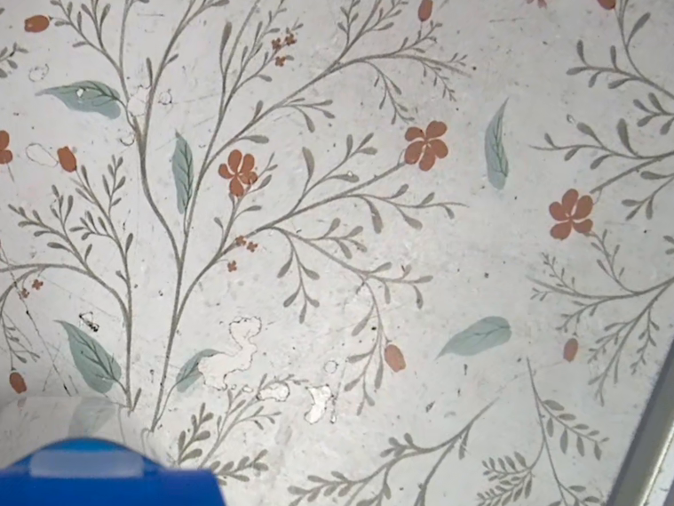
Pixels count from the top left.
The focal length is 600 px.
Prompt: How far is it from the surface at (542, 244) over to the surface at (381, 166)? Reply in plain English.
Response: roughly 7 centimetres

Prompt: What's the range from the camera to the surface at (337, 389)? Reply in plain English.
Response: I'd say 25 centimetres.

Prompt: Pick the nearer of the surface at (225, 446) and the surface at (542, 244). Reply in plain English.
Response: The closer one is the surface at (225, 446).

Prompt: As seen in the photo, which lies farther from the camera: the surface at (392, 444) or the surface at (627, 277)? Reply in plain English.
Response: That would be the surface at (627, 277).

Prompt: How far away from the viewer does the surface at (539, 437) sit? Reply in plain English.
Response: Looks like 28 centimetres.

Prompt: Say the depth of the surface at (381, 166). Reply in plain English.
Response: It's 26 centimetres away.

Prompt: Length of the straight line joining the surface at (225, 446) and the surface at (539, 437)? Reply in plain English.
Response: Around 13 centimetres, point to point.

